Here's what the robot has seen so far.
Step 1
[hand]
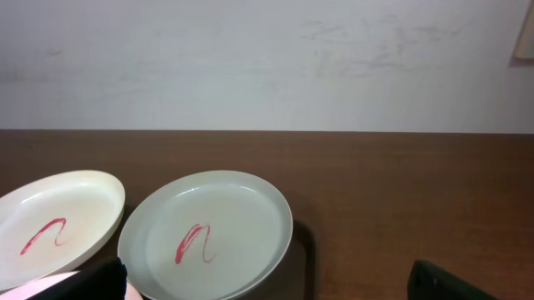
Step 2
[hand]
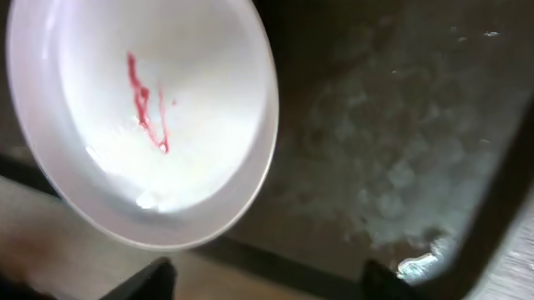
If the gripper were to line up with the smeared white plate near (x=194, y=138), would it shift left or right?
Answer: left
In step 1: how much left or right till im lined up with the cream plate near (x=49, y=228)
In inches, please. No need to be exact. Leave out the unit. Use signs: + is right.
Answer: -11
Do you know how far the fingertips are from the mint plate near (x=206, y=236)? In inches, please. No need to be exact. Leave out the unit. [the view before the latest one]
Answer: 11
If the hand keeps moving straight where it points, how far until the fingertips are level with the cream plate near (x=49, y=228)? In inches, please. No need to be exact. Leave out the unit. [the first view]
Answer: 9
